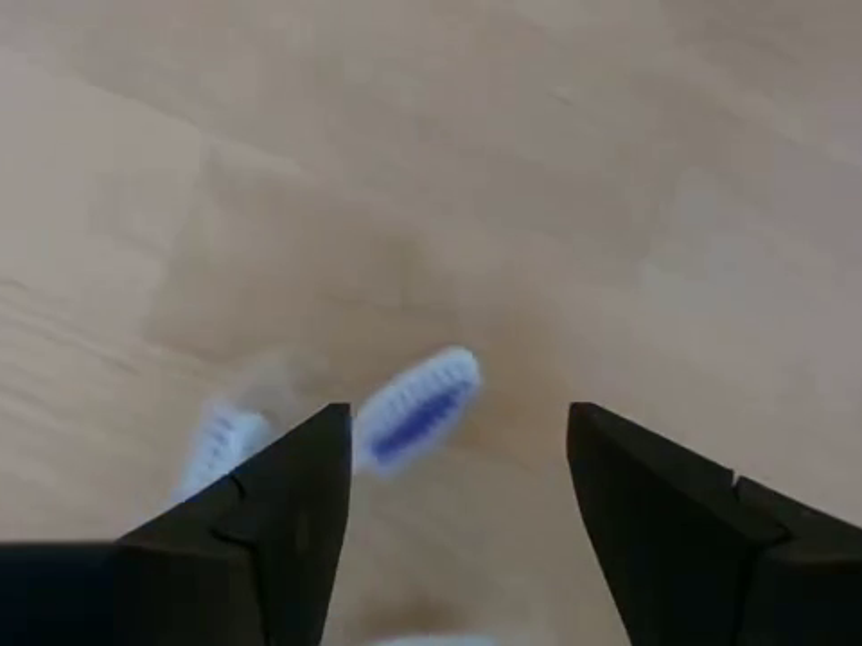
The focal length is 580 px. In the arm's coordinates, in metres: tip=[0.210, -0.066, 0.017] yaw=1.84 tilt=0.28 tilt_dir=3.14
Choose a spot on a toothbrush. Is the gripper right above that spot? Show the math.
Toothbrush: pixel (417, 411)
Going straight down, the gripper lands at: (442, 399)
Error right in the image: about -0.006 m
Error up in the image: about -0.003 m
Image right, in the arm's axes = (cos(yaw), sin(yaw)) = (cos(1.84), sin(1.84)) = (-0.266, 0.964)
Image up, in the arm's axes = (-sin(yaw), cos(yaw)) = (-0.964, -0.266)
Move = error right * image right + error up * image up = -0.006 * (-0.266, 0.964) + (-0.003) * (-0.964, -0.266) = (0.004, -0.005) m
Target = tip + move = (0.210, -0.066) + (0.004, -0.005) = (0.214, -0.071) m
Length of the move = sqrt(0.004^2 + (-0.005)^2) = 0.006 m
Lined up (within 0.02 m)? 0.006 < 0.02, so yes
